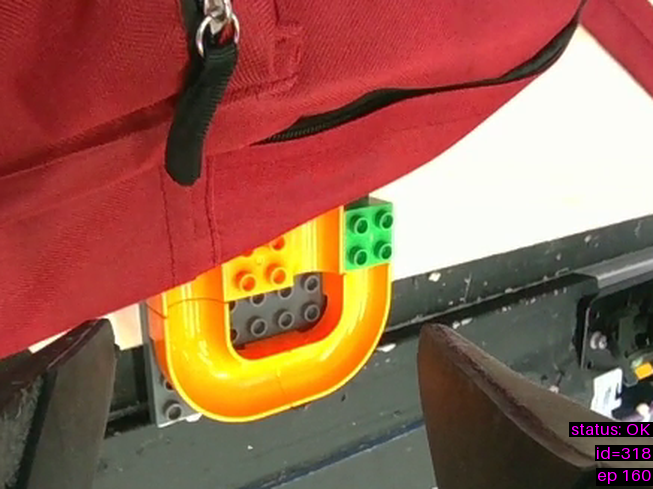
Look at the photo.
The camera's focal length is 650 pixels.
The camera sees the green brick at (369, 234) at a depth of 32 centimeters.
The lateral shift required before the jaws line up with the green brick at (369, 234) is 5 centimeters to the right.
